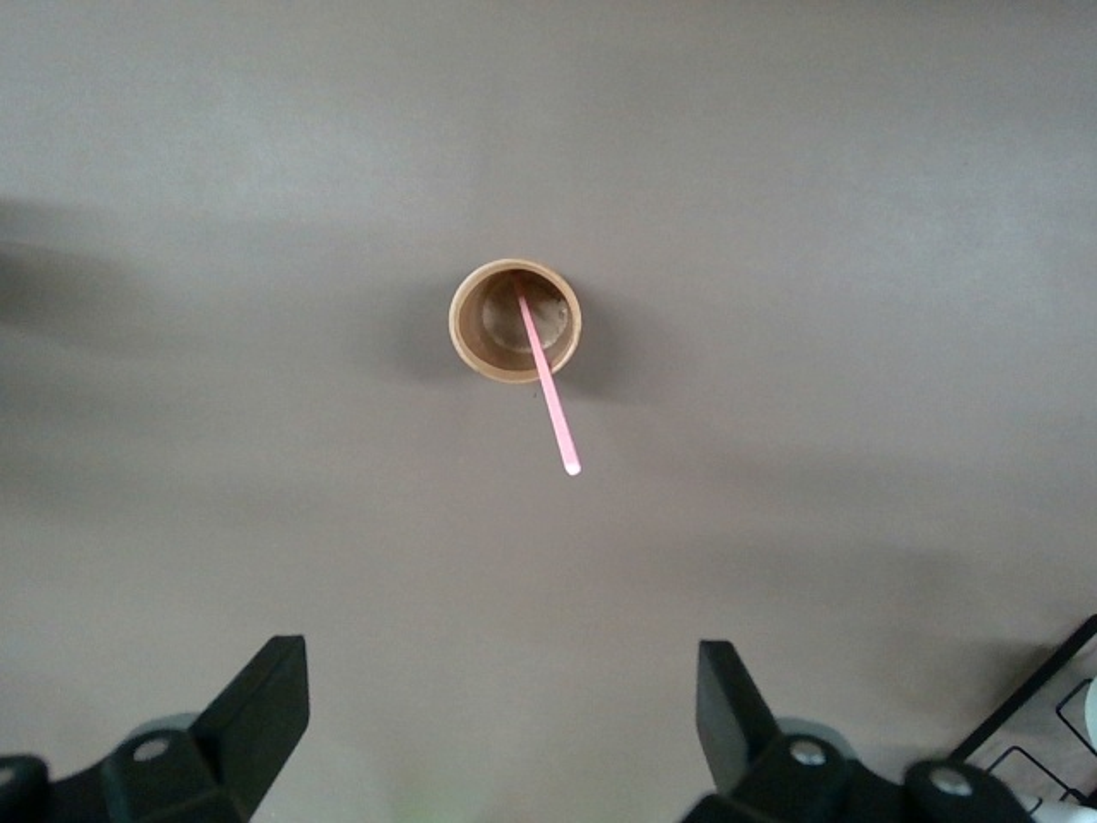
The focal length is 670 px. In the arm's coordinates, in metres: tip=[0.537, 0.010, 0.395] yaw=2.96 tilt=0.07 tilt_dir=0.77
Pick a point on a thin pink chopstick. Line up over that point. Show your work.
Thin pink chopstick: at (561, 429)
Spot straight below the gripper: (553, 405)
Offset right in the image ≈ 0.010 m
Offset up in the image ≈ 0.016 m (as if seen from straight overhead; perspective puts the point's pixel below the landing spot)
Image right, in the arm's axes = (cos(yaw), sin(yaw)) = (cos(2.96), sin(2.96)) = (-0.984, 0.181)
Image up, in the arm's axes = (-sin(yaw), cos(yaw)) = (-0.181, -0.984)
Move = offset right × image right + offset up × image up = 0.010 × (-0.984, 0.181) + 0.016 × (-0.181, -0.984) = (-0.013, -0.014) m
Goal = tip + move = (0.537, 0.010) + (-0.013, -0.014) = (0.524, -0.004) m
Distance to move = √((-0.013)² + (-0.014)²) = 0.019 m
Lined up already (within 0.02 m)? 0.019 < 0.02, so yes
